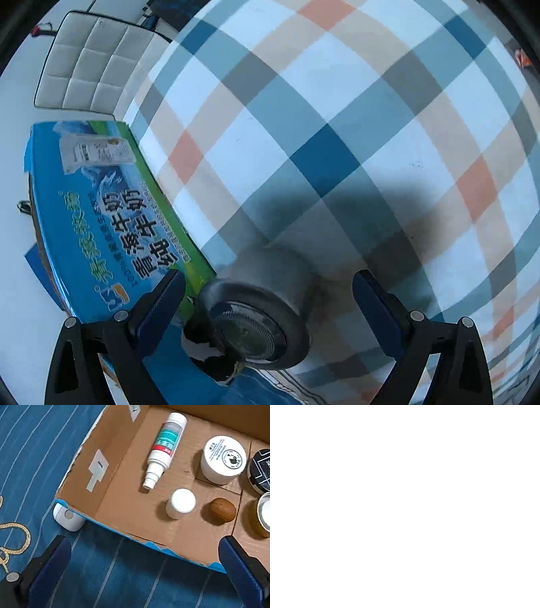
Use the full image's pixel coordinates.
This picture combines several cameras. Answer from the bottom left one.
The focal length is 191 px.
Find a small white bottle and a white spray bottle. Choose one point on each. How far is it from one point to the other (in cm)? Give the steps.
Small white bottle: pixel (181, 503), depth ≈ 23.0 cm
White spray bottle: pixel (165, 448), depth ≈ 27.3 cm
Difference in the image plane ≈ 7.7 cm
Depth difference = 27.3 − 23.0 = 4.3 cm
Total distance = √(difference in the image plane² + depth difference²) = √(7.7² + 4.3²) = 8.8 cm
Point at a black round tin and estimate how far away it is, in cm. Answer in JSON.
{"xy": [269, 470], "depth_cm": 25.0}
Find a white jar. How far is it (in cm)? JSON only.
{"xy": [224, 459], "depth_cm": 25.8}
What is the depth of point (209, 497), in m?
0.276
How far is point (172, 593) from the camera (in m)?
0.229
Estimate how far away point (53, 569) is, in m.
0.083
